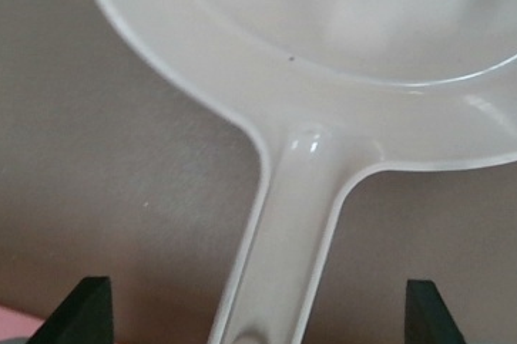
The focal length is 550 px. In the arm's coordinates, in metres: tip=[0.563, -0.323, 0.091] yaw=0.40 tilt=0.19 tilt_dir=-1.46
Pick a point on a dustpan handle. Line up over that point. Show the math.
Dustpan handle: pixel (285, 230)
Going straight down, the gripper lands at: (267, 260)
Error right in the picture ≈ 0.006 m
Error up in the picture ≈ 0.009 m
Picture right, in the arm's axes = (cos(yaw), sin(yaw)) = (cos(0.40), sin(0.40)) = (0.921, 0.389)
Picture up, in the arm's axes = (-sin(yaw), cos(yaw)) = (-0.389, 0.921)
Move = error right · picture right + error up · picture up = 0.006 · (0.921, 0.389) + 0.009 · (-0.389, 0.921) = (0.002, 0.011) m
Target = tip + move = (0.563, -0.323) + (0.002, 0.011) = (0.565, -0.312) m
Length of the move = √(0.002² + 0.011²) = 0.011 m
Already lined up (within 0.02 m)? 0.011 < 0.02, so yes
